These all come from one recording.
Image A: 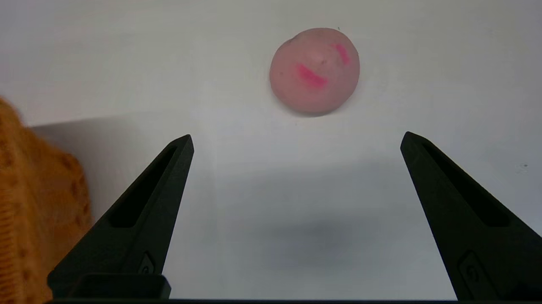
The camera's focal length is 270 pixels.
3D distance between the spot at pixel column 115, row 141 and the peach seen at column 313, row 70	17.7cm.
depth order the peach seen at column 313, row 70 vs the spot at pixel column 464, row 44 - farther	The spot at pixel column 464, row 44.
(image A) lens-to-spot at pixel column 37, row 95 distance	23.8cm.
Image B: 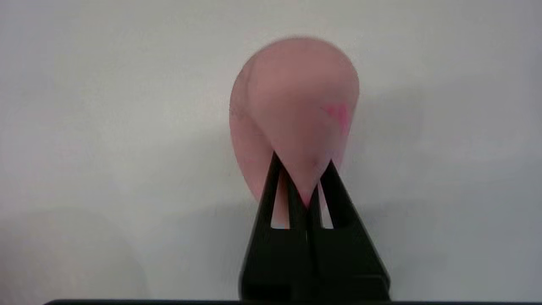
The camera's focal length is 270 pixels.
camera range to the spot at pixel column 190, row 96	15.0cm.
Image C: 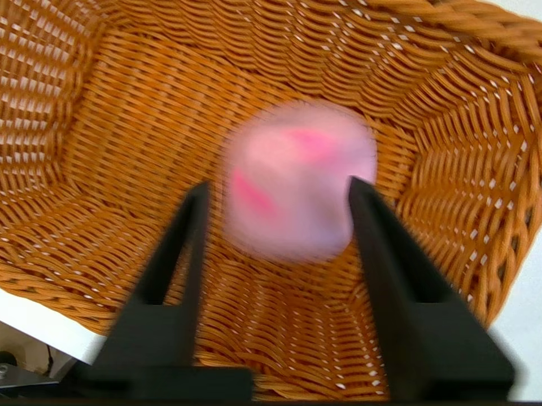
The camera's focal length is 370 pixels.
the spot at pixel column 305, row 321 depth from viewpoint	22.3cm.
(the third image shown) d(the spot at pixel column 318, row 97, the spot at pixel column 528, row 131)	12.1cm.
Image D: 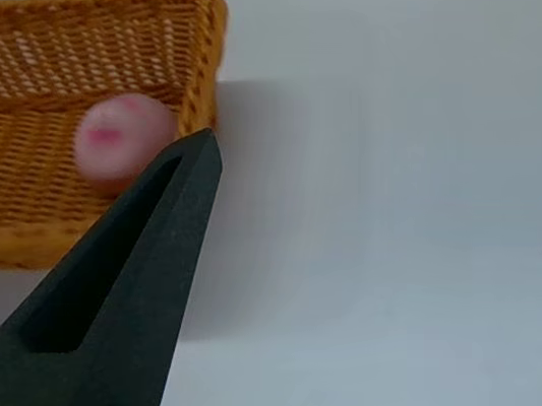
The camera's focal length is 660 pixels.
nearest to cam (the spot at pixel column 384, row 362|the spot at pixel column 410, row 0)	The spot at pixel column 384, row 362.
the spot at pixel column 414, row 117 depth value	42.1cm.
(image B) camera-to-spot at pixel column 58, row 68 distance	14.8cm.
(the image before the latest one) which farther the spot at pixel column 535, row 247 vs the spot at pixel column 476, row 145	The spot at pixel column 535, row 247.
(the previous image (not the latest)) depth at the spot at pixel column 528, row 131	16.9cm.
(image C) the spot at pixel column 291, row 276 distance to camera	25.0cm.
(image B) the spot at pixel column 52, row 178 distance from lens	15.3cm.
